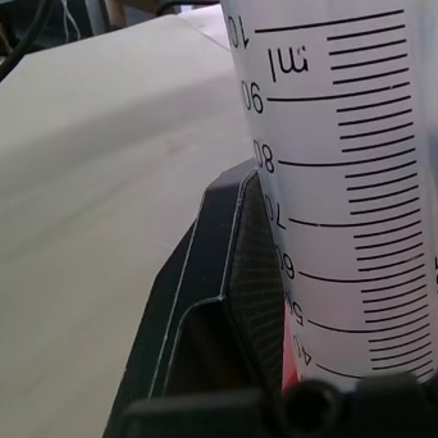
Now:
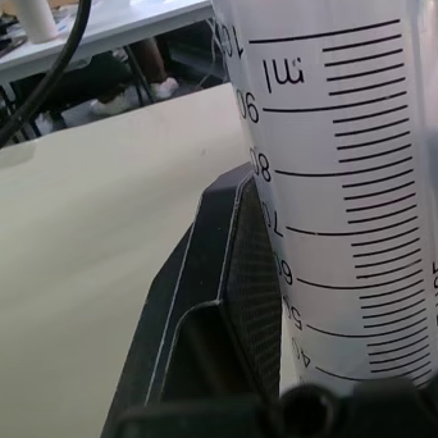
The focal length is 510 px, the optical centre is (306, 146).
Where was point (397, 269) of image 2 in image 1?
moved
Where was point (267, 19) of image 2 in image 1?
moved
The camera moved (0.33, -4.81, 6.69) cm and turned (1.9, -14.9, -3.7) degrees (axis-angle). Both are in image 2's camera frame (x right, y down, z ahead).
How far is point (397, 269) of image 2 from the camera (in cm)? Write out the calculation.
In image 1: it moved, so can't triangulate
Depth by eye ≈ 7.6 cm
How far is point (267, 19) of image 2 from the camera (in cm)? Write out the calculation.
In image 1: it moved, so can't triangulate
Depth by eye ≈ 6.4 cm
